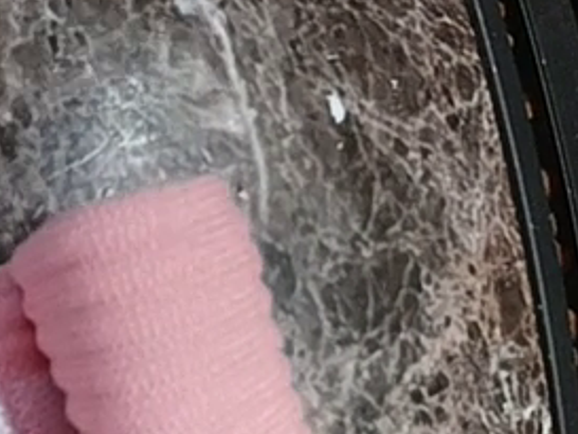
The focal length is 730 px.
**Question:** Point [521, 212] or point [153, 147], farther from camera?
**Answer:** point [521, 212]

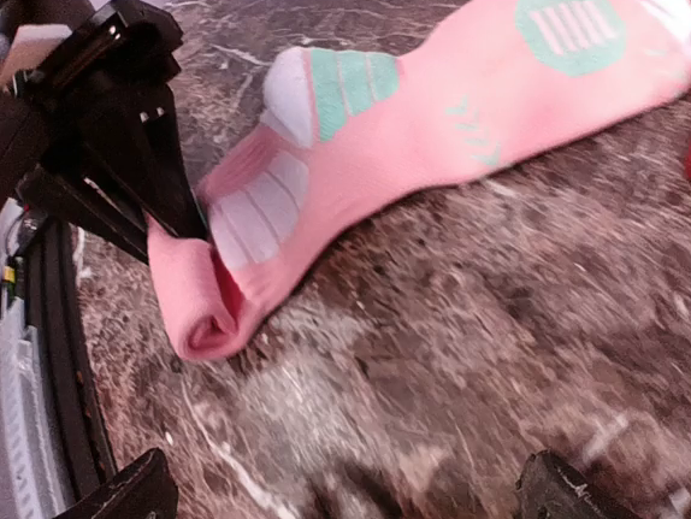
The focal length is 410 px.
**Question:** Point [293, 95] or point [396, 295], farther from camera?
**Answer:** point [293, 95]

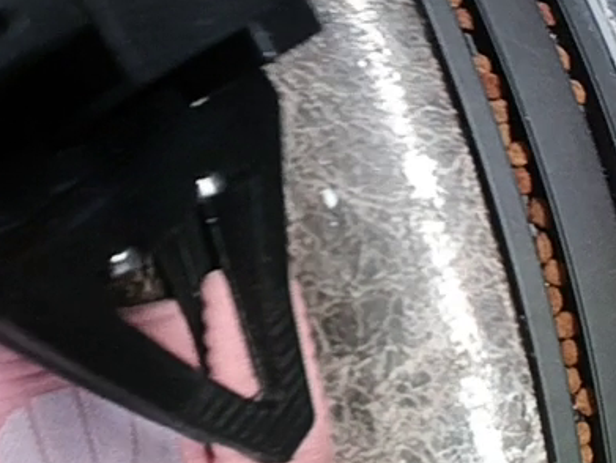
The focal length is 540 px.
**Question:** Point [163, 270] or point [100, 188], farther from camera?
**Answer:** point [163, 270]

